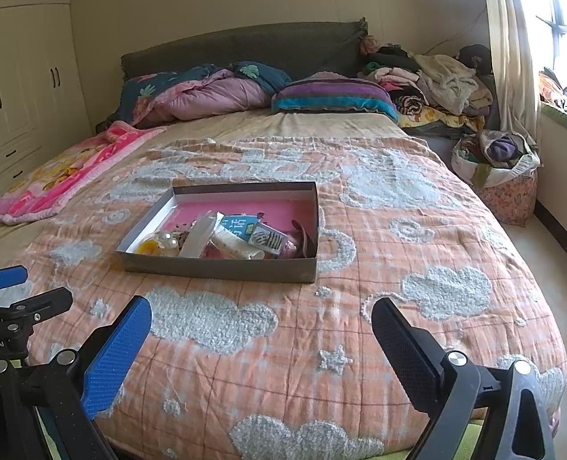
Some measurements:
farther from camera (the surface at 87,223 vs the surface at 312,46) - the surface at 312,46
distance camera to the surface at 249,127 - 107.4 centimeters
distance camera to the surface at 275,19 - 180.2 centimeters
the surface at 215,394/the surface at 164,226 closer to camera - the surface at 215,394
